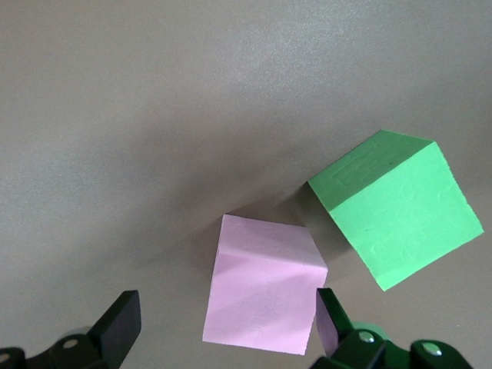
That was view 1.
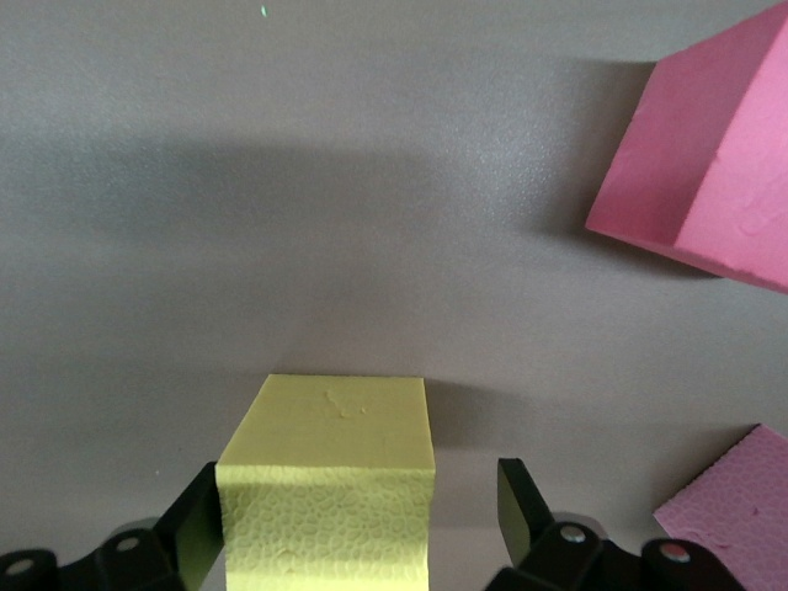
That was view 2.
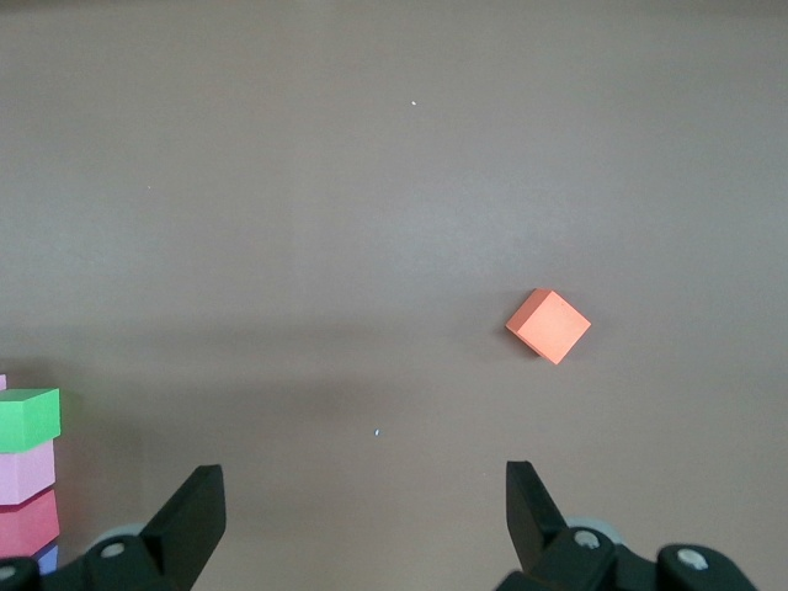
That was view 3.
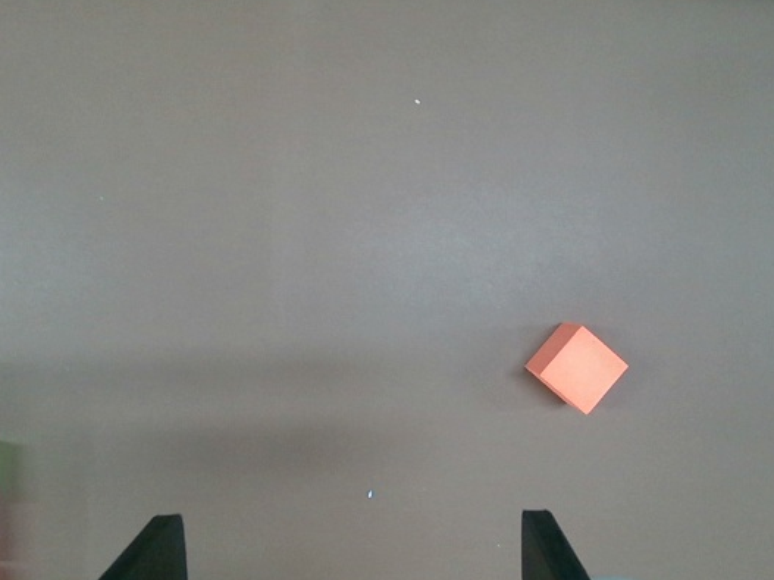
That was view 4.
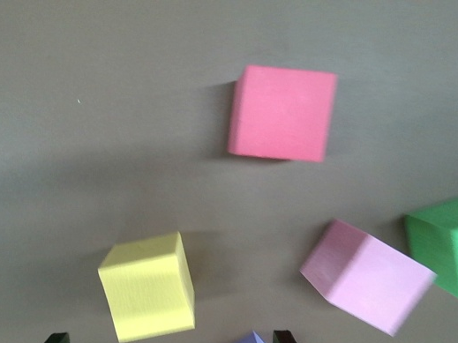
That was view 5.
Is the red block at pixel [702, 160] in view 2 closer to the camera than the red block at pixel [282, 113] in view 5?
yes
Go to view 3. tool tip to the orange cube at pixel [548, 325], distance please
~40.9 cm
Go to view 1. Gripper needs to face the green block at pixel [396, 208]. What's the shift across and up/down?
right: 8.6 cm / up: 4.9 cm
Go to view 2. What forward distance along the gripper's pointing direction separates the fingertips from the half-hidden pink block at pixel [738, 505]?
~1.3 cm
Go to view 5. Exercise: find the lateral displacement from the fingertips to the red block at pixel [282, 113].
right: 7.1 cm
